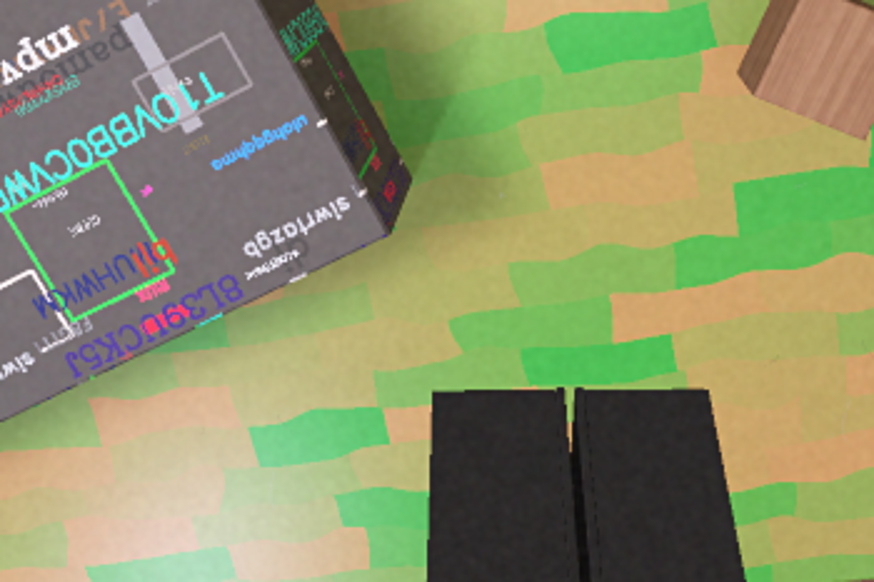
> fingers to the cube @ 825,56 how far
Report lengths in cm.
Measured at the fingertips, my distance to the cube @ 825,56 is 16.6cm.
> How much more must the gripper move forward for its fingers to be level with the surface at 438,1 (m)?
The axial distance from the jaws to the surface at 438,1 is 0.179m.
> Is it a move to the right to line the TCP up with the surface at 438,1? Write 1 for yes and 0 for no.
0
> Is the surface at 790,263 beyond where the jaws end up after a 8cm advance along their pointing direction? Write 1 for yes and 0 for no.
1
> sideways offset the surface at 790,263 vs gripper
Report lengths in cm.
The lateral shift required before the jaws line up with the surface at 790,263 is 7.5cm right.
